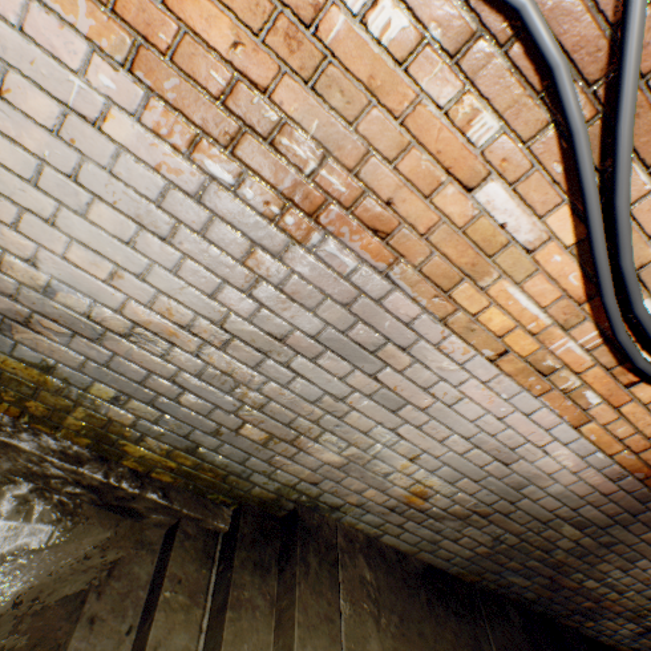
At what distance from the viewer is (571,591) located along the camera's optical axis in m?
2.98

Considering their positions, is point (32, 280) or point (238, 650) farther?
point (238, 650)

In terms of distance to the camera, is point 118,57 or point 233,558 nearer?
point 118,57

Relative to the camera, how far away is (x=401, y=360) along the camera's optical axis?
170cm

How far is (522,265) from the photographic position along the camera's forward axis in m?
1.43

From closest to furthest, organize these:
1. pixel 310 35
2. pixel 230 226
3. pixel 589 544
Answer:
pixel 310 35 < pixel 230 226 < pixel 589 544

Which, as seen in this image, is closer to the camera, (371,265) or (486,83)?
(486,83)

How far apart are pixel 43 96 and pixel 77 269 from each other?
530 millimetres

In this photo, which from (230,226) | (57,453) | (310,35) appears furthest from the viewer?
(57,453)

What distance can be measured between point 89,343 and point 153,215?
0.63 meters

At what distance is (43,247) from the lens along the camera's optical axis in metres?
1.40

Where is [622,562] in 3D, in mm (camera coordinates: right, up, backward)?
(1904, -1523, -2737)

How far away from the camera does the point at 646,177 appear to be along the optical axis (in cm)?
123

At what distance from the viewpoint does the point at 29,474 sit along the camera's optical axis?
1.93 metres

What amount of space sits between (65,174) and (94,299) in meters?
0.44

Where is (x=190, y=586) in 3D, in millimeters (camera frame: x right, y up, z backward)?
(-633, -1221, -1970)

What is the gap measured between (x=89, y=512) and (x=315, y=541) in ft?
3.69

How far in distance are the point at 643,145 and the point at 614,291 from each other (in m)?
0.51

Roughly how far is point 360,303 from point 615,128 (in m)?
0.87

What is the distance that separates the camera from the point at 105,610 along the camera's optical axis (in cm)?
183

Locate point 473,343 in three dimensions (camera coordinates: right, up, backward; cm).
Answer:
(57, -7, -165)

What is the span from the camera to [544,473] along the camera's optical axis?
2159 mm

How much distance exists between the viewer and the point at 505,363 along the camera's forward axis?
5.61 feet
